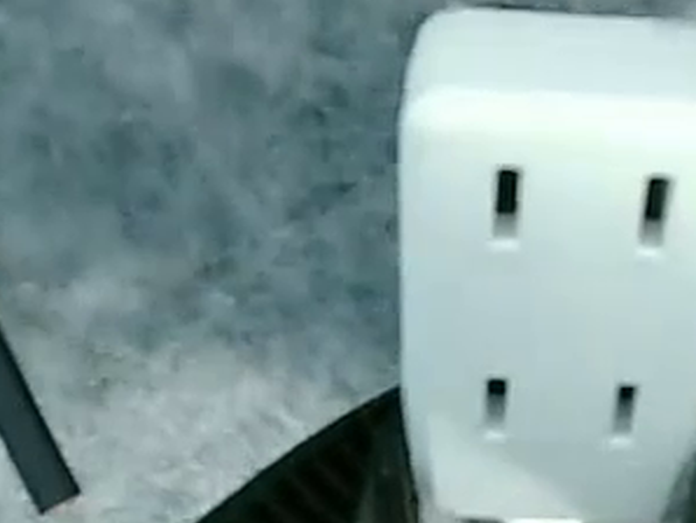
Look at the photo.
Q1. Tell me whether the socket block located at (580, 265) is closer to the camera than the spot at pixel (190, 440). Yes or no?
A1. Yes

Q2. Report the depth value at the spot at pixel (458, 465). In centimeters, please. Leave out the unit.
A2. 12.0

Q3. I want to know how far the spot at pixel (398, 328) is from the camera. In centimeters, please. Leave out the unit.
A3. 14.6

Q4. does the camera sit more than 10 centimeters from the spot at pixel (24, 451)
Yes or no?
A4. Yes

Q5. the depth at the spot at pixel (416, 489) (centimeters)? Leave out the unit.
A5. 12.6

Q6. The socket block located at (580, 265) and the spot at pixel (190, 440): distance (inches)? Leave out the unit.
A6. 3.1

